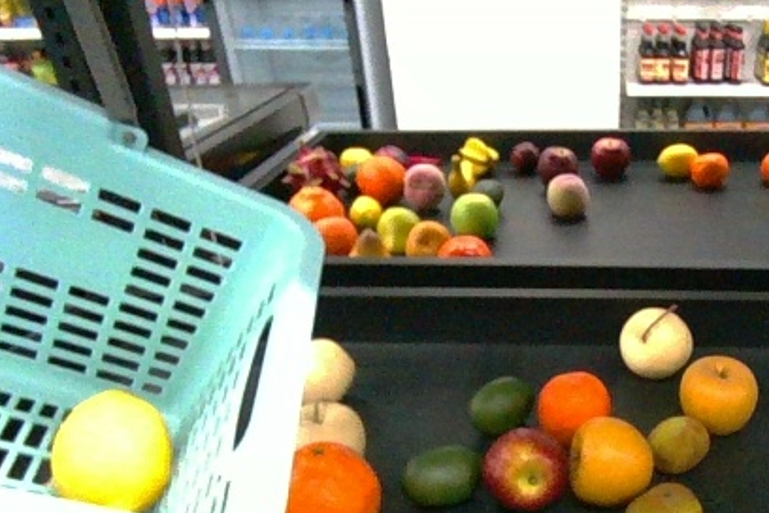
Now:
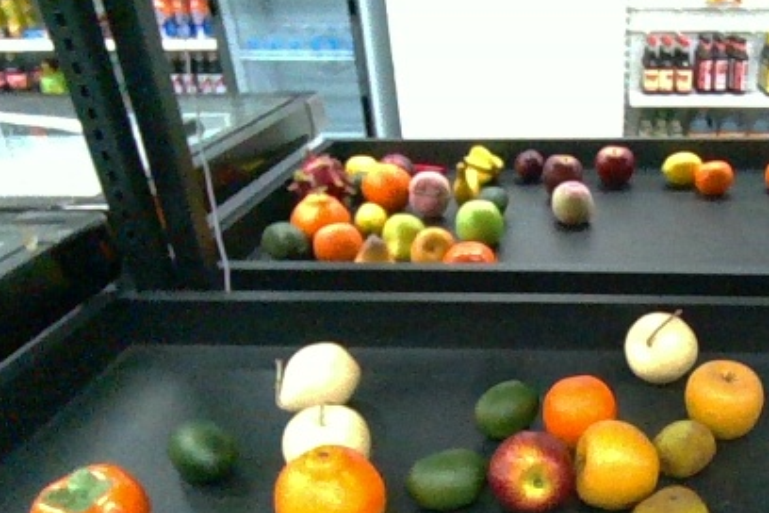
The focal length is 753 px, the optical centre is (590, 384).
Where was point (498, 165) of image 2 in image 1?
[493, 157]
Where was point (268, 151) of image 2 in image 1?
[262, 143]
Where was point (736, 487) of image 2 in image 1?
[730, 483]
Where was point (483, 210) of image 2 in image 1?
[478, 203]
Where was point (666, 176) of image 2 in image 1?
[662, 168]
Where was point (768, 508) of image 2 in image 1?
[761, 504]
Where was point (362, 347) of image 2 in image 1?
[357, 343]
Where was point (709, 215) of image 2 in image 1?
[705, 208]
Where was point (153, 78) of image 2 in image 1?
[144, 71]
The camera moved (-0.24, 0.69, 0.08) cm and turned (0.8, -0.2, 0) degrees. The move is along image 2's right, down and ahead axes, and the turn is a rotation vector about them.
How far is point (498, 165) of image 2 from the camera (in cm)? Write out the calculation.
Match in image 1: (493, 157)
Lens distortion: small
Corrected for the turn = (493, 157) rotated by (-0.8, 0.2, 0) degrees = (496, 169)
Disparity in y = 169 − 165 = 4 px, too small to triangulate
Estimated depth ≈ 167.8 cm
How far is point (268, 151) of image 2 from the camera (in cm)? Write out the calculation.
Match in image 1: (262, 143)
Lens distortion: small
Corrected for the turn = (262, 143) rotated by (-0.8, 0.2, 0) degrees = (267, 155)
Disparity in y = 155 − 151 = 4 px, too small to triangulate
Estimated depth ≈ 153.5 cm
